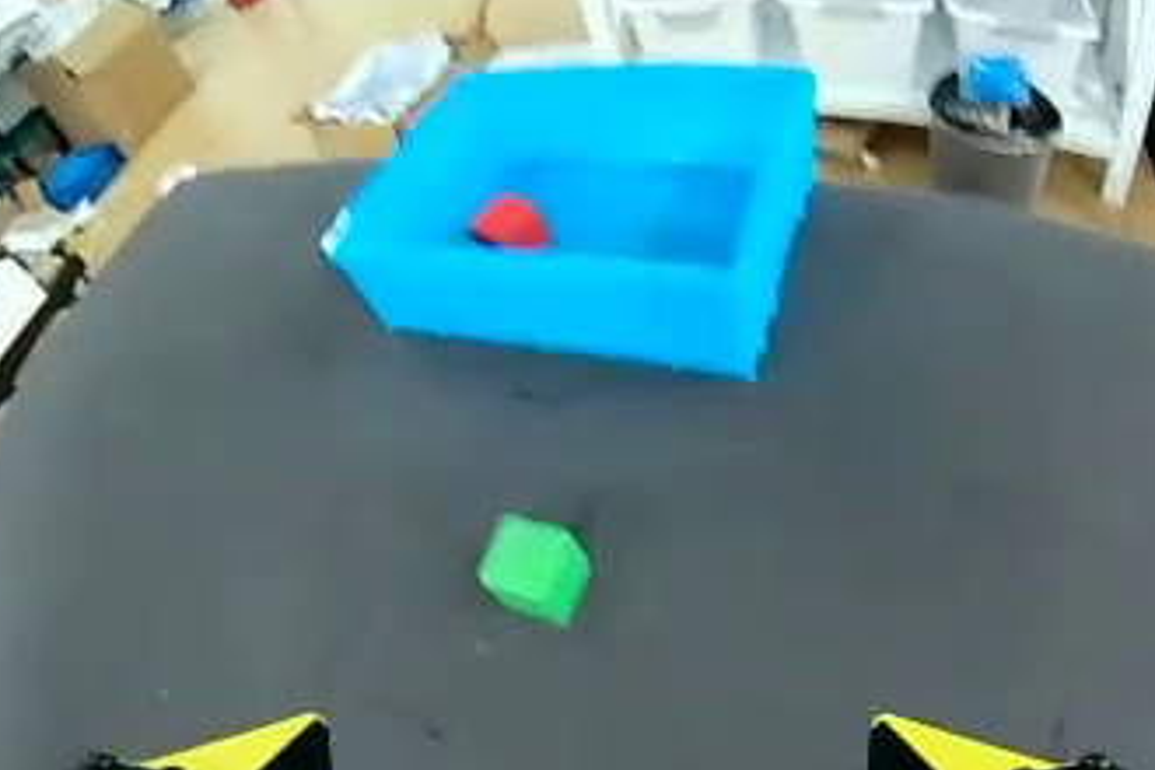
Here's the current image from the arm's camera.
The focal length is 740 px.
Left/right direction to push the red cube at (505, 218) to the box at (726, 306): right.
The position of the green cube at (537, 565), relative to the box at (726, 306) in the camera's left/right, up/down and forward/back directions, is 7 cm left, 10 cm down and 1 cm back.
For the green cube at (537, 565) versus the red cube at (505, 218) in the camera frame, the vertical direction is down.
